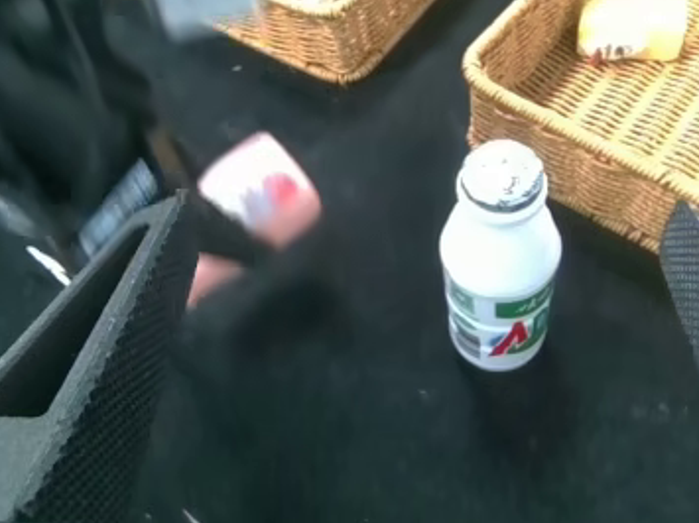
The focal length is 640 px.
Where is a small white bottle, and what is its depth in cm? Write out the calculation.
Pixel: (503, 284)
Edges: (440, 256), (560, 256)
Size in the image = 560 − 440 = 120 px
True size ≈ 5.0 cm
Depth = focal length × true size / size in the image = 640 × 5.0 / 120 = 26.7 cm
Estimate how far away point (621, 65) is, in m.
0.426
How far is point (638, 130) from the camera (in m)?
0.398
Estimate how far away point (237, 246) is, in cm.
29.4
